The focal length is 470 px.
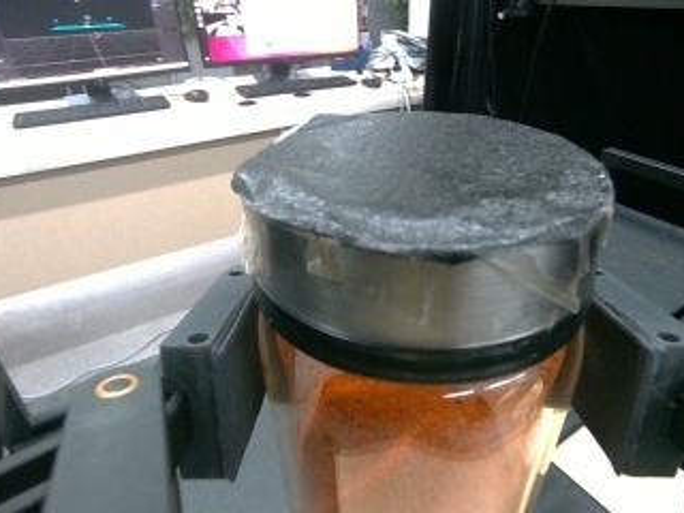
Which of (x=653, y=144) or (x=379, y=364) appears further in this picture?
(x=653, y=144)

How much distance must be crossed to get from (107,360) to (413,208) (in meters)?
1.802

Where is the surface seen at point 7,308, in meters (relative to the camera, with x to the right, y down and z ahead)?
(-1.317, 0.207, 1.917)

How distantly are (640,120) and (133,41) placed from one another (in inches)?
61.63

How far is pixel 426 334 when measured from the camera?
5.8 cm

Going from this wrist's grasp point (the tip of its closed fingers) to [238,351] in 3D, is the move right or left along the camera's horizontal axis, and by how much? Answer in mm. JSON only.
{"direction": "left", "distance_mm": 35}

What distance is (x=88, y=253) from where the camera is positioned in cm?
145.0

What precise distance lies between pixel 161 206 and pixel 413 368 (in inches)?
60.46

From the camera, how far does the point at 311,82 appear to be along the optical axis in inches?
70.05

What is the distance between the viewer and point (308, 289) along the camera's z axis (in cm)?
6.2

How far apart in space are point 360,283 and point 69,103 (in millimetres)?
1902

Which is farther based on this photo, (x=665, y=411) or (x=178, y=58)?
(x=178, y=58)

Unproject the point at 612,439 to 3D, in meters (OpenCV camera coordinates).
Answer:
(0.047, 0.032, 0.077)

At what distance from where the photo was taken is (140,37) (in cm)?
161.6

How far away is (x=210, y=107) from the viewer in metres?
1.569

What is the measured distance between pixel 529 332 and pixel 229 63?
1.927 metres

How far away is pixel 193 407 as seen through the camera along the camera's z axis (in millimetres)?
73

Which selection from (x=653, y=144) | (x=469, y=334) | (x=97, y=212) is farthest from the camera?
(x=97, y=212)

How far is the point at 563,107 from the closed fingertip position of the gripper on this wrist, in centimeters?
126.5

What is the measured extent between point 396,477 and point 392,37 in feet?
6.983

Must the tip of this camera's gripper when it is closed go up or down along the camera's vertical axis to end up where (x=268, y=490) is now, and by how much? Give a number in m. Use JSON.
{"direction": "down", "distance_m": 0.250}

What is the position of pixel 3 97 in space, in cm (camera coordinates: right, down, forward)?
(-114.7, -54.1, 165.1)

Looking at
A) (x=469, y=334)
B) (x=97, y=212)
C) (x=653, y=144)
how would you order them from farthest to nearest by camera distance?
(x=97, y=212) > (x=653, y=144) > (x=469, y=334)

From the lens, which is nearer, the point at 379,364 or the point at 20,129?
the point at 379,364

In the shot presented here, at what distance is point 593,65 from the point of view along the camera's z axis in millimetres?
1081

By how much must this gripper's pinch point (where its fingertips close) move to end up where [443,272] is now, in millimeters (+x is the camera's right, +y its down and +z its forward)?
(-6, -6, -59)

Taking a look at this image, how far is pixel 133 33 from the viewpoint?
1.601 m
